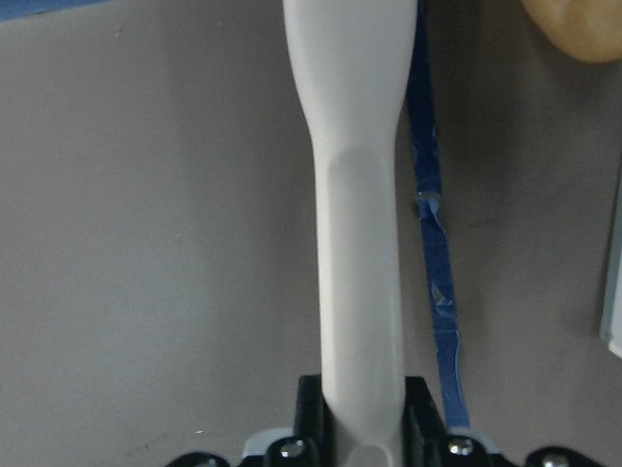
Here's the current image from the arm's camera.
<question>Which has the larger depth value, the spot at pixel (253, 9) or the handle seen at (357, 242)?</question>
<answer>spot at pixel (253, 9)</answer>
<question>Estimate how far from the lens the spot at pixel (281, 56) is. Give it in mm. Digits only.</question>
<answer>204</answer>
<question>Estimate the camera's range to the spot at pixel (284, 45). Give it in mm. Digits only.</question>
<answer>204</answer>
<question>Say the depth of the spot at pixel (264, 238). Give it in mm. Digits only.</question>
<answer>212</answer>
